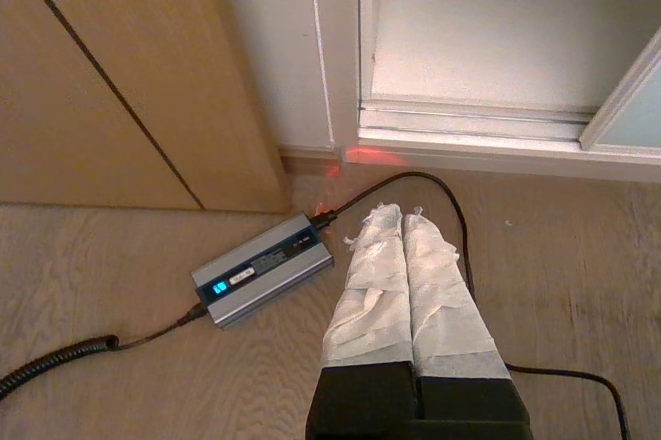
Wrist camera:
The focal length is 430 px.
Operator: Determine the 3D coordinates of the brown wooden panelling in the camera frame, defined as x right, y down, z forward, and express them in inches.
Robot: (-7.7, -8.0, 17.1)
